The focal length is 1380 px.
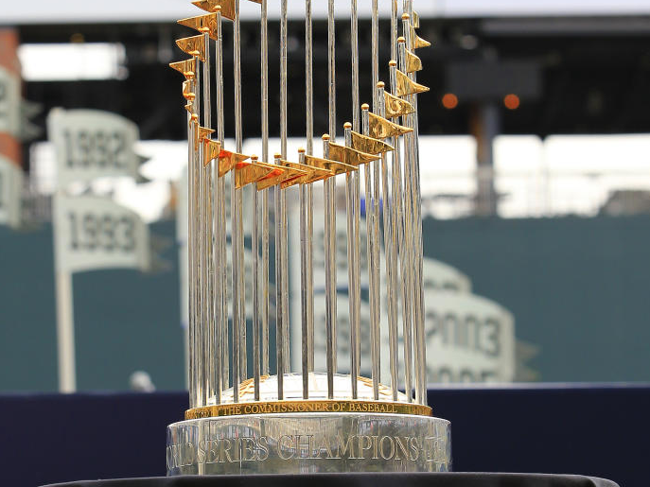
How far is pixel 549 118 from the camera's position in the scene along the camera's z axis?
24404 millimetres

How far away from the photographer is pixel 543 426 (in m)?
3.95

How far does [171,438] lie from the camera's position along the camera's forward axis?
9.06ft

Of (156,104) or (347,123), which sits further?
(156,104)

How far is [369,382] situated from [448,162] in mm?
21520

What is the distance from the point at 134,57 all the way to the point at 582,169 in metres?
5.79

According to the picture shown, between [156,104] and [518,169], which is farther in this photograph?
[156,104]

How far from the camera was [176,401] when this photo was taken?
12.9 ft

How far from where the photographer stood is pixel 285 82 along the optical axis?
2908mm

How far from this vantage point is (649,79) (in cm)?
2251

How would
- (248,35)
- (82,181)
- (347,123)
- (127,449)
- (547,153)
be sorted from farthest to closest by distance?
1. (547,153)
2. (248,35)
3. (82,181)
4. (127,449)
5. (347,123)

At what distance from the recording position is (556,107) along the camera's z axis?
934 inches

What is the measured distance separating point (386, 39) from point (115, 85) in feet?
15.5

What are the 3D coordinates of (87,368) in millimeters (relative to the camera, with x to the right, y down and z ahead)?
(-2343, 1233, 13553)

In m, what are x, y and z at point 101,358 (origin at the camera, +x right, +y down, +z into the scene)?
(-2.21, 1.14, 13.61)

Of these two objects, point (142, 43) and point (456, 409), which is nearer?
point (456, 409)

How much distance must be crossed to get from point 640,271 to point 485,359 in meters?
5.47

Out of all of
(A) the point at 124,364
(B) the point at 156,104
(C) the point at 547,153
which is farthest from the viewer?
(C) the point at 547,153

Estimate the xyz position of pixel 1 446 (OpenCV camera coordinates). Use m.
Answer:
(-0.92, 0.58, 3.88)

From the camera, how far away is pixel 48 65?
18.2 m

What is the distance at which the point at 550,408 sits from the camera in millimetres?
3951

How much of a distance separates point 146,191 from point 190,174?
11.0 metres

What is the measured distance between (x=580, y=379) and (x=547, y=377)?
341mm
